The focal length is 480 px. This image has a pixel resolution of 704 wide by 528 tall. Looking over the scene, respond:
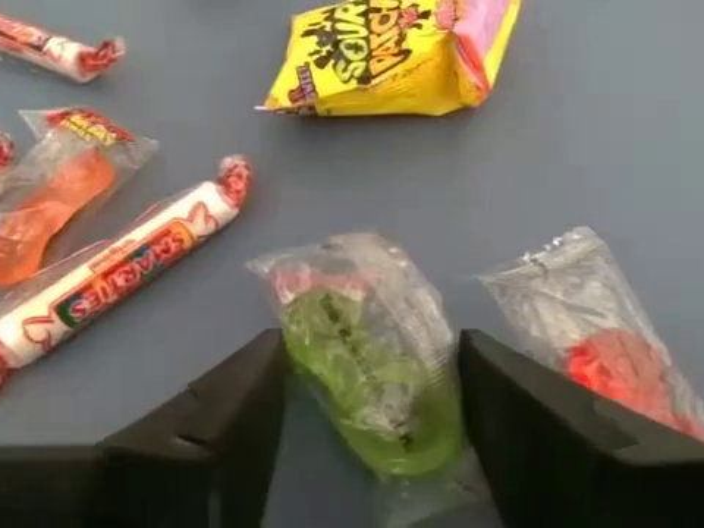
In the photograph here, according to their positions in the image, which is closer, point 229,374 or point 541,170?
point 229,374

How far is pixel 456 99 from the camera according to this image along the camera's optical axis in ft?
0.465

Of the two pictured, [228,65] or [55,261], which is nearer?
[55,261]

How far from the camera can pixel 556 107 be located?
0.150 meters

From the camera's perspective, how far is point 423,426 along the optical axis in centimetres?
9.3

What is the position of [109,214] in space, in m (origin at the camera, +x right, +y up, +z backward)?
(-0.068, 0.014, -0.129)

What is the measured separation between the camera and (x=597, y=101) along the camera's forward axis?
0.496 ft

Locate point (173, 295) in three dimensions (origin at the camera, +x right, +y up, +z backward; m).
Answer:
(-0.045, -0.008, -0.117)

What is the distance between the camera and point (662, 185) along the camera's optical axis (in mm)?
134

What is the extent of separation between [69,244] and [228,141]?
2.10 inches

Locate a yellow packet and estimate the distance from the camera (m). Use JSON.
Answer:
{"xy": [395, 60], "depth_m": 0.136}

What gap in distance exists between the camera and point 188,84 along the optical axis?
156 millimetres

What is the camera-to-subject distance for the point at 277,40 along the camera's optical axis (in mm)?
167

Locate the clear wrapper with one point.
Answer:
(301, 286)

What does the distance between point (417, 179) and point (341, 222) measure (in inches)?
1.02

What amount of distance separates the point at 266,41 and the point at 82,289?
108mm

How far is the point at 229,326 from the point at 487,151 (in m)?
0.088

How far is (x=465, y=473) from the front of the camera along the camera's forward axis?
0.096m

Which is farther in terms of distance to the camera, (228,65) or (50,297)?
(228,65)
